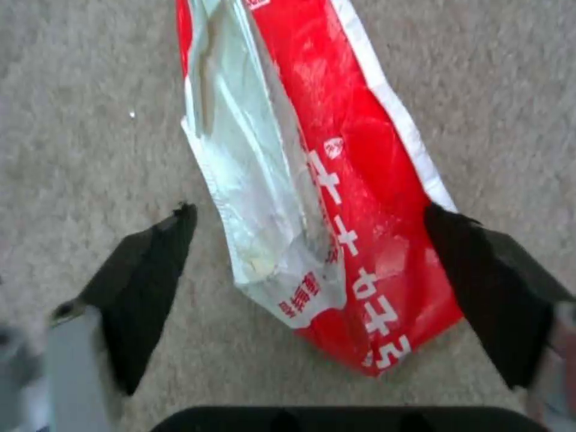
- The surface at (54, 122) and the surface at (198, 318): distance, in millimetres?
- 122 millimetres.
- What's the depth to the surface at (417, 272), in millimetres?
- 116 millimetres.
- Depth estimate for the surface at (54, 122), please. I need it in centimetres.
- 16.8 centimetres.
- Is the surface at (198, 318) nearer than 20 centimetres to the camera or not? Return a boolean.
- True
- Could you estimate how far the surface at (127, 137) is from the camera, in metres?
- 0.161 metres.
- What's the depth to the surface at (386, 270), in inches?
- 4.5 inches.
